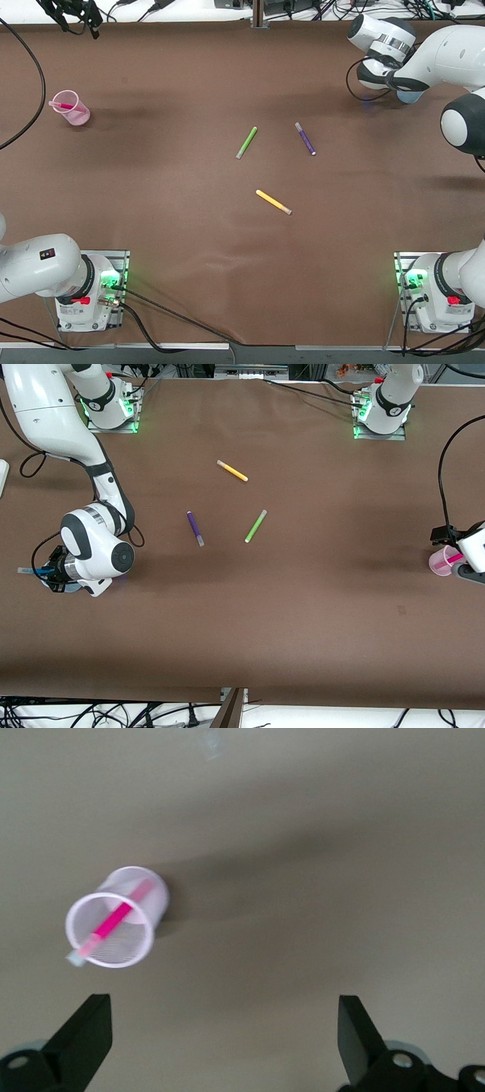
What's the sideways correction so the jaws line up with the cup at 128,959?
Estimate: 12.5 centimeters left.
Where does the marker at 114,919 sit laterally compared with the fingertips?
14.4 centimeters left, approximately.
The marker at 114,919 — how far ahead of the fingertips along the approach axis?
It's 26.7 centimeters.
